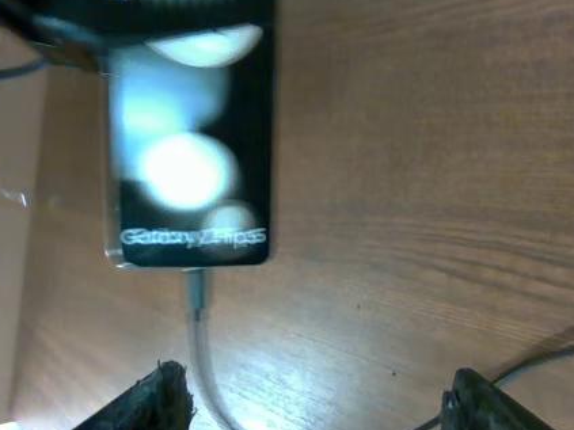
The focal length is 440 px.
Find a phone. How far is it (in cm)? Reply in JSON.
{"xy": [192, 79], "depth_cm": 18.8}
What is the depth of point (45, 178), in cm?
75.2
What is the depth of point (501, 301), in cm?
25.7
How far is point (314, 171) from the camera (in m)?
0.358
